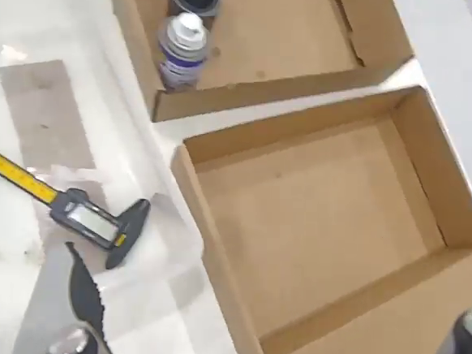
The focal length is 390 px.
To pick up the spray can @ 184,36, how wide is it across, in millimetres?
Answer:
38 millimetres
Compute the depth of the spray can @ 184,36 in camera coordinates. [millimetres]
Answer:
319 millimetres
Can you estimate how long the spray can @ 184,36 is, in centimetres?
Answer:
6.3 centimetres
